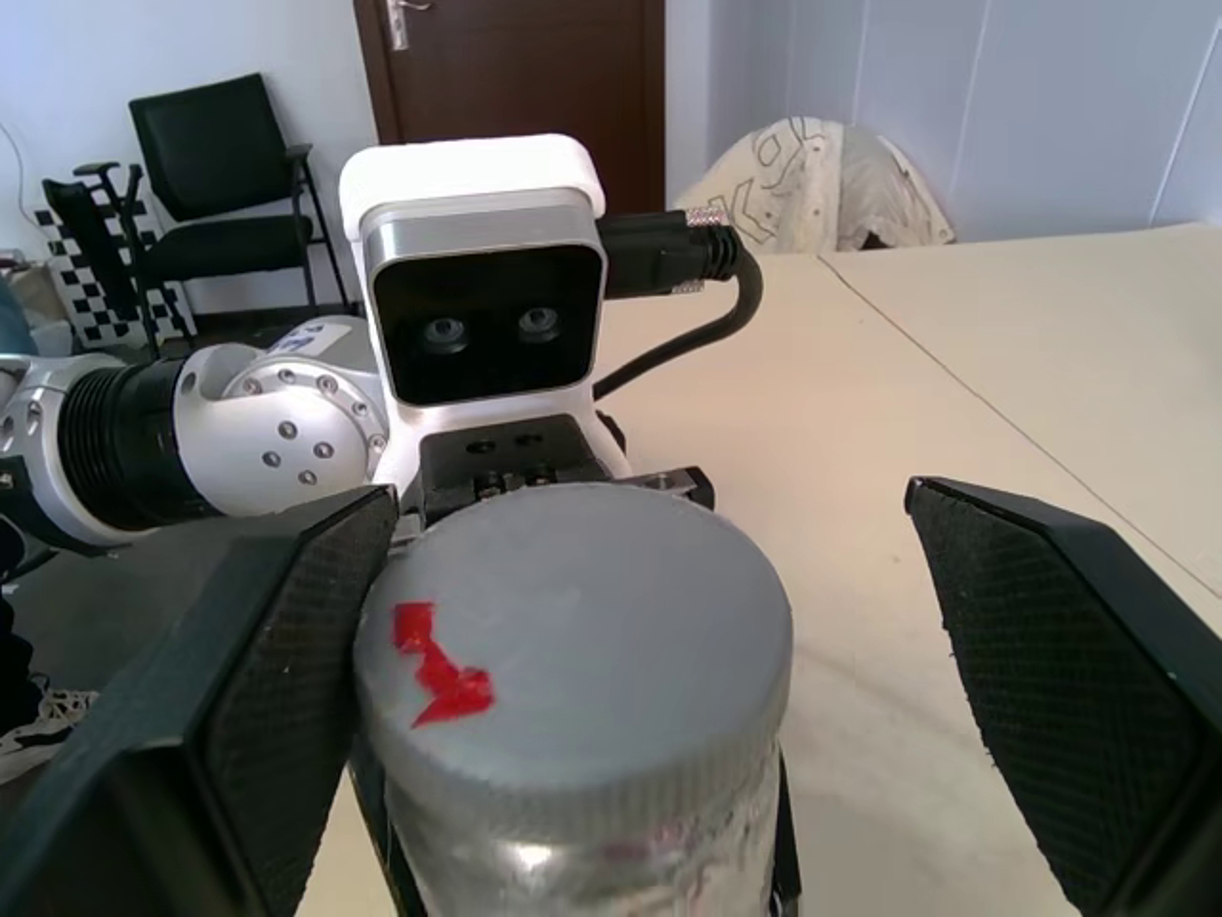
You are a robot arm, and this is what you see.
Do you know how wide the lid at (575, 650) is?
[a] 4 in
[b] 6 in
[c] 2 in
[d] 3 in
c
What's the depth to the lid at (575, 650)?
[a] 3 in
[b] 6 in
[c] 2 in
a
